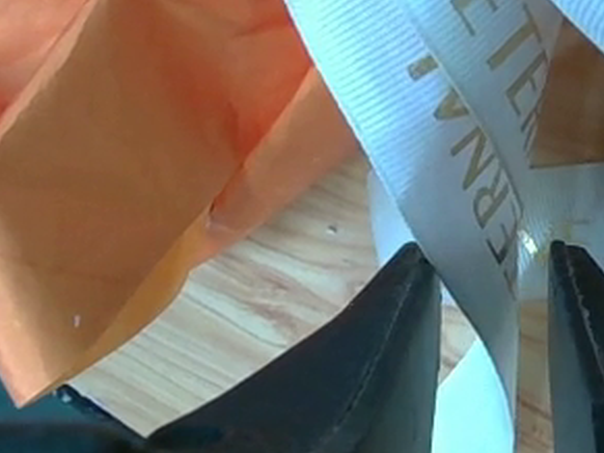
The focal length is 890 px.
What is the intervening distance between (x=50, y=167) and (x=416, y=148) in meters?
0.055

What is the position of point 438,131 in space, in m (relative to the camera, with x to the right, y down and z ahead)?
(0.018, -0.013, 0.118)

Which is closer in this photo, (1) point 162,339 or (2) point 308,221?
(2) point 308,221

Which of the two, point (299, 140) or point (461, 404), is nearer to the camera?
point (299, 140)

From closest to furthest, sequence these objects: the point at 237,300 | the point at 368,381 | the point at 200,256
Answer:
the point at 368,381, the point at 200,256, the point at 237,300

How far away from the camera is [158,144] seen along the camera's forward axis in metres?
0.146

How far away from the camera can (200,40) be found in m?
0.141

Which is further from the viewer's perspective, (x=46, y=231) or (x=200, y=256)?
(x=200, y=256)

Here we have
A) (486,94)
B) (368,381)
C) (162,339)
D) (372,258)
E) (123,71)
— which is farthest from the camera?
(162,339)

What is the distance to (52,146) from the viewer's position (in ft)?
0.453

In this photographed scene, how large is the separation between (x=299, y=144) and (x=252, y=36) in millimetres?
22

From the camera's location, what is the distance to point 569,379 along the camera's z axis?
9.6cm

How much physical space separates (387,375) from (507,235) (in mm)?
47

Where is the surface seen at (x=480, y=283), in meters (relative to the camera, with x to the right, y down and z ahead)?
(0.027, 0.009, 0.132)

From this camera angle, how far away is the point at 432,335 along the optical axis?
0.132 m

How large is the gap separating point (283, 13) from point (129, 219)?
1.59 inches

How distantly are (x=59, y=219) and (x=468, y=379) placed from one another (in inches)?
3.16

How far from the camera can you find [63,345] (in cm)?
14.8

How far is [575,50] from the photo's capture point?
14.9 centimetres

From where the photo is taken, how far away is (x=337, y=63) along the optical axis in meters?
0.117

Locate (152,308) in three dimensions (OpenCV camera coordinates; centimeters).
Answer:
(-2.4, 1.4, 16.4)

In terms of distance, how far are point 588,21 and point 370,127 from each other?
34 mm

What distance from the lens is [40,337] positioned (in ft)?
0.481
